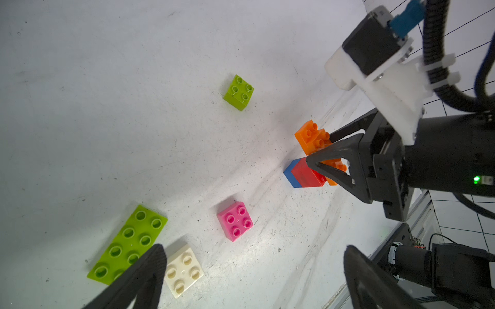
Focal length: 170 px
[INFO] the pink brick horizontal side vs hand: Left
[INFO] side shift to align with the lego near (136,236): Left: 112 mm
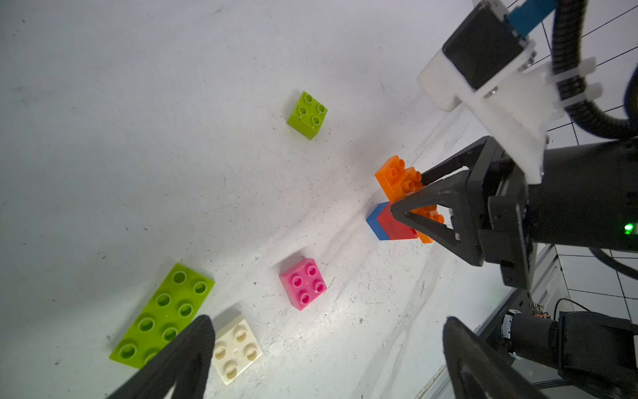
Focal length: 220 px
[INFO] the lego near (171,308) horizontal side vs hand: Left
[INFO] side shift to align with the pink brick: Left: 24 mm
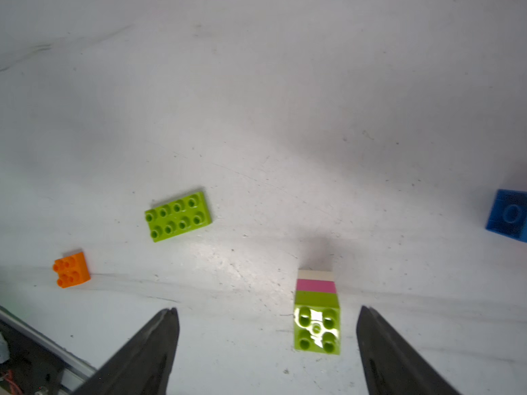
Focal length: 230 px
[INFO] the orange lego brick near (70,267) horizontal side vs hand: Left
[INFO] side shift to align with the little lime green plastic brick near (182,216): Left: 86 mm
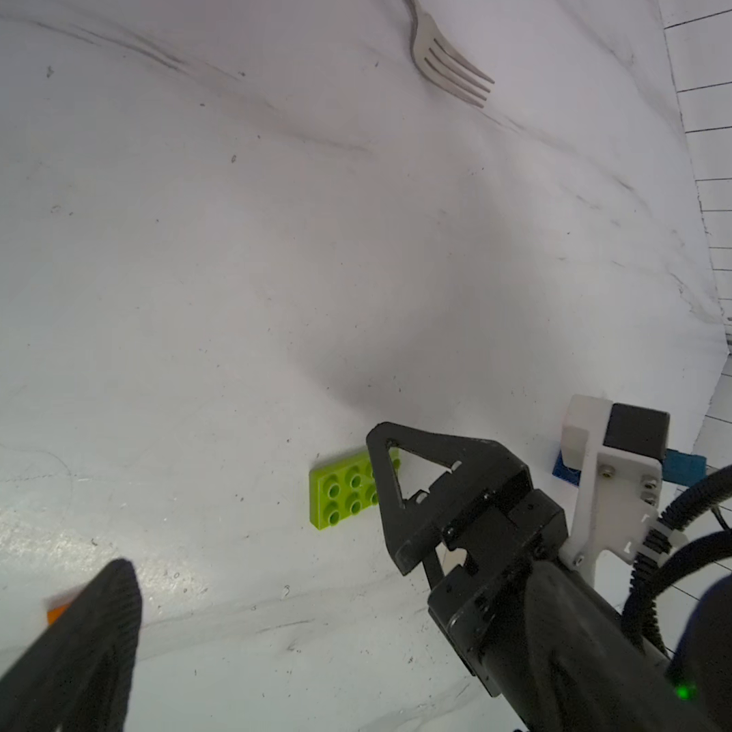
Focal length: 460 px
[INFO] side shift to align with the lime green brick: Right: 5 mm
